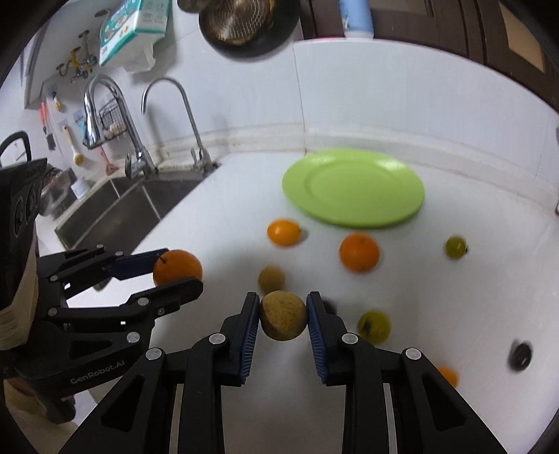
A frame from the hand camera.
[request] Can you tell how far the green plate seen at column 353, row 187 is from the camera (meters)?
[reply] ~0.310 m.
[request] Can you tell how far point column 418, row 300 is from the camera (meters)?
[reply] ~0.174 m.
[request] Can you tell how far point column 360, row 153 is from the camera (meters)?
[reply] ~0.365 m.
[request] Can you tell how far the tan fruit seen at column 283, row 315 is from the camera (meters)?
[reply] ~0.106 m.
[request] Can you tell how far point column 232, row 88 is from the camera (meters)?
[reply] ~0.396 m.
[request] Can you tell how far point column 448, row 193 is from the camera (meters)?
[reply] ~0.278 m.
